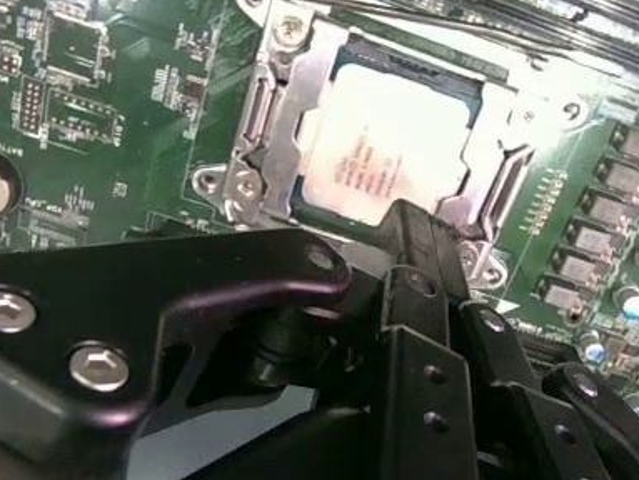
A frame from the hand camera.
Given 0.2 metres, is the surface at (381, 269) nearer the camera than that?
Yes
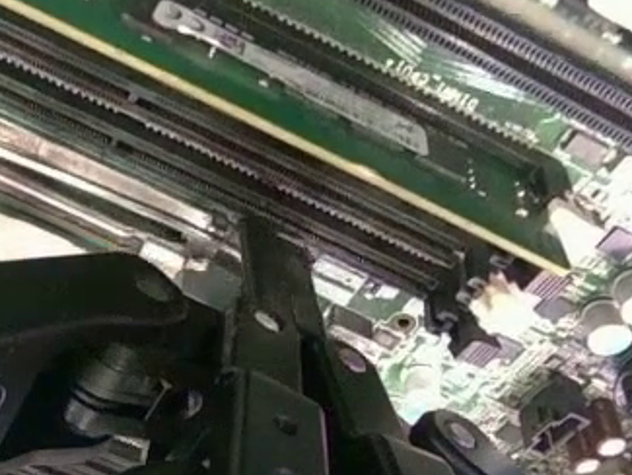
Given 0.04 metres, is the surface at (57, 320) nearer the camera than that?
No
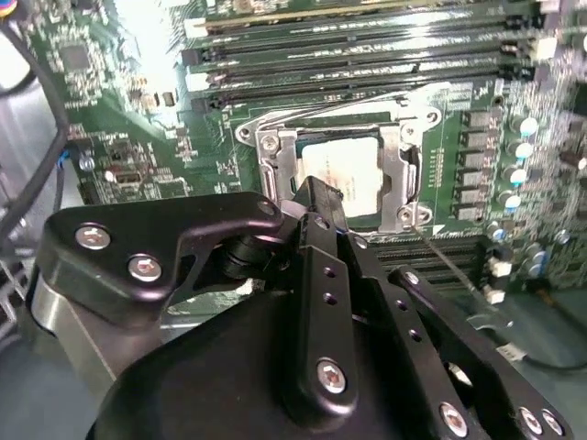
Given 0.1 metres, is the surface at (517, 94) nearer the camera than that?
No
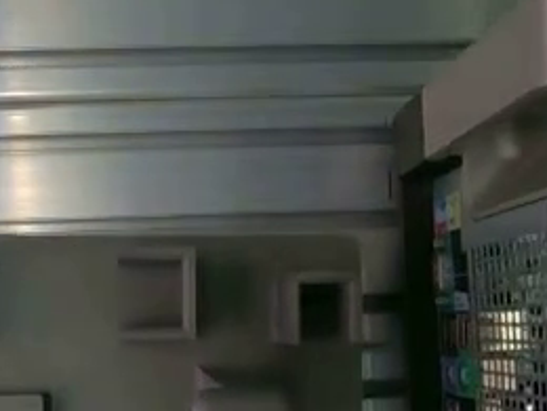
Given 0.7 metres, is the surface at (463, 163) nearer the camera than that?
Yes
